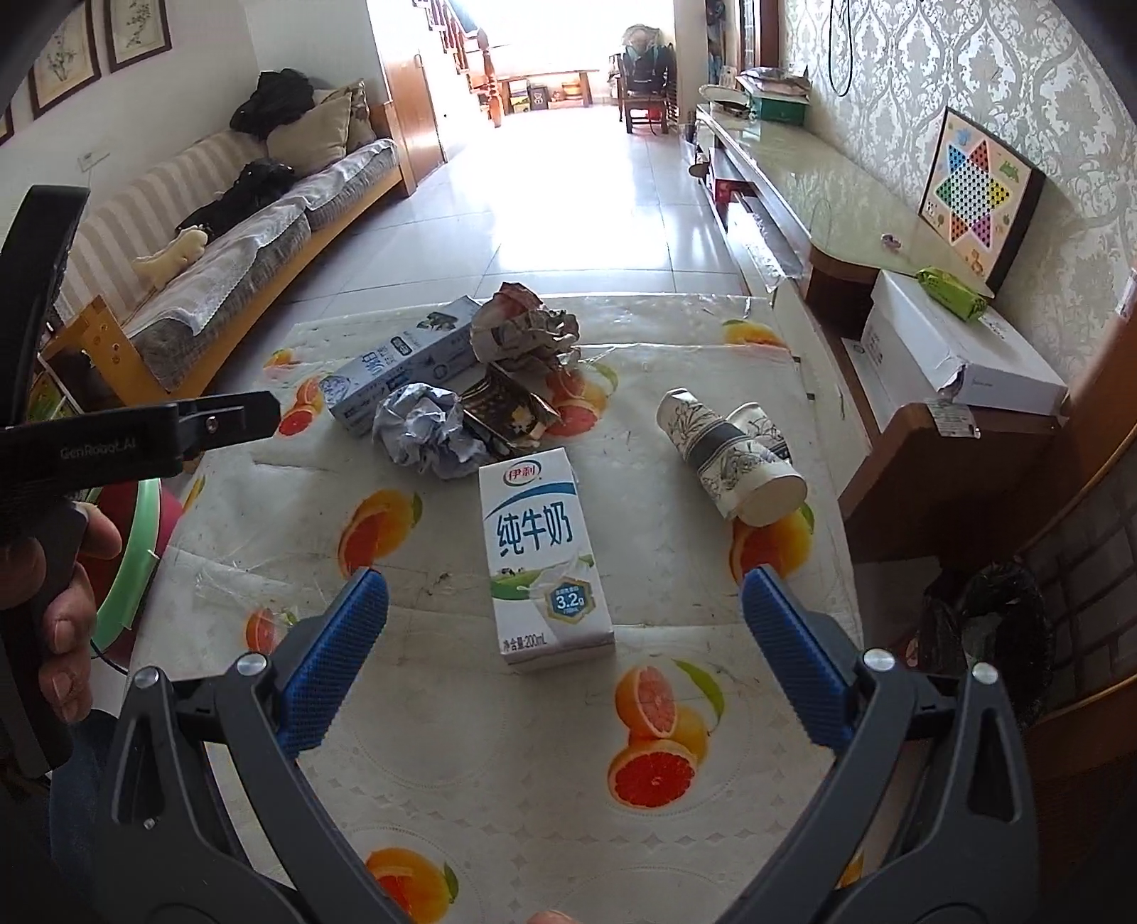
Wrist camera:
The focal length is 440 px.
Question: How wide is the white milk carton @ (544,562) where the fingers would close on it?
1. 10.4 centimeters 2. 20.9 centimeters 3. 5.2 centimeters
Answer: 3.

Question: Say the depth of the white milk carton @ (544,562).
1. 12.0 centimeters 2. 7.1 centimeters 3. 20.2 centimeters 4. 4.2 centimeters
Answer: 3.

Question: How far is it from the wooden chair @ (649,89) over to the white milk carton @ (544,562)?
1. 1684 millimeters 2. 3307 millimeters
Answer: 2.

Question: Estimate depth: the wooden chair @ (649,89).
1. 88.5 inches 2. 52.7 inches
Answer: 1.

